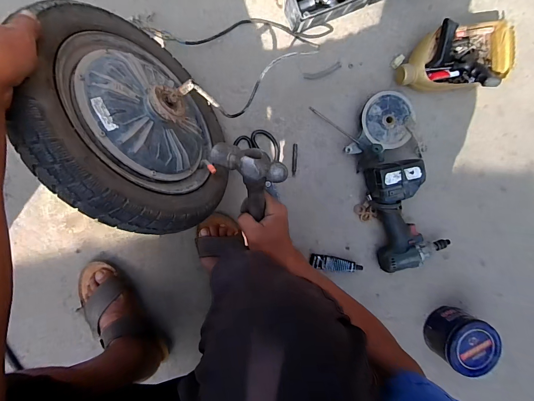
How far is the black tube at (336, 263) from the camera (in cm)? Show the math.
Endpoints: (309, 260), (363, 268)
Actual size ~ 12.7 cm
Size in pixels = sqrt((363 - 309)**2 + (268 - 260)**2) = 55 px
Focal length ~ 290 px
Distance = focal length * actual size / size in pixels = 290 * 12.7 / 55 = 67.0 cm
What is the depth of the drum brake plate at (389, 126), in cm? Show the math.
Endpoints: (343, 148), (424, 148)
Actual size ~ 18.3 cm
Size in pixels = 424 - 343 = 81 px
Distance = focal length * actual size / size in pixels = 290 * 18.3 / 81 = 65.5 cm
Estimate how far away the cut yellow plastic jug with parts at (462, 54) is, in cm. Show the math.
Endpoints: (396, 67), (513, 67)
Actual size ~ 26.2 cm
Size in pixels = 513 - 396 = 117 px
Distance = focal length * actual size / size in pixels = 290 * 26.2 / 117 = 64.9 cm
